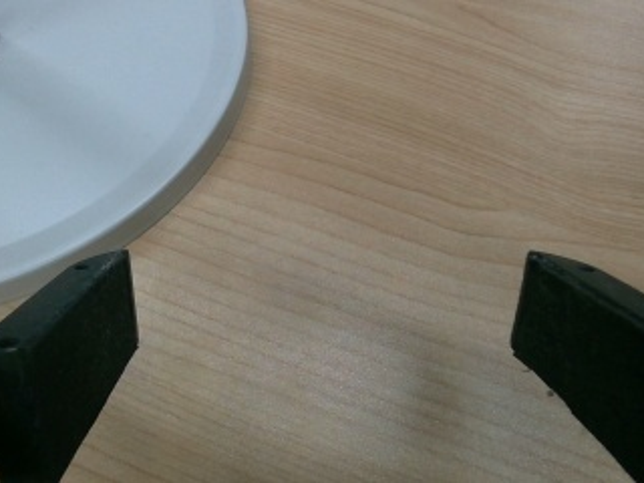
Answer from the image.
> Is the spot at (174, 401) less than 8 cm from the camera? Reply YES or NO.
NO
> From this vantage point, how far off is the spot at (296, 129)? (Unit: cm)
about 15.4 cm
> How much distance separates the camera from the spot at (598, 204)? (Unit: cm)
about 14.8 cm
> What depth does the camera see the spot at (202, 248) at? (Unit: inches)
about 5.2 in
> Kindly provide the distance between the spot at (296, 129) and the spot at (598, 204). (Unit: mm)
about 102 mm
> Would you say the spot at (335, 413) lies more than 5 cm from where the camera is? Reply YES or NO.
YES
